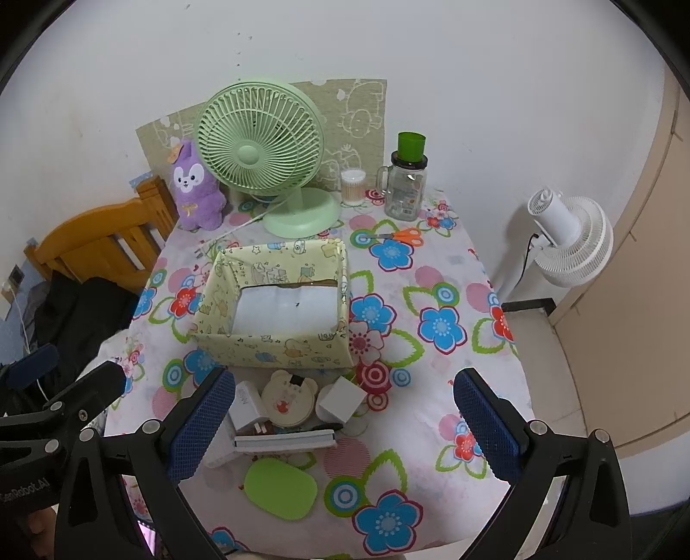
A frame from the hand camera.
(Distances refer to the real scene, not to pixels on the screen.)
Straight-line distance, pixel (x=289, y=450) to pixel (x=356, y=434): 0.089 metres.
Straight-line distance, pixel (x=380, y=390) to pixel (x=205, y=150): 0.451 metres.
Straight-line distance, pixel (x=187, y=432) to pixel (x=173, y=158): 0.631 metres.
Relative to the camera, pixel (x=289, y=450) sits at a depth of 0.261 metres.
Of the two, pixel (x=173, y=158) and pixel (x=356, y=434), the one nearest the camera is pixel (x=356, y=434).
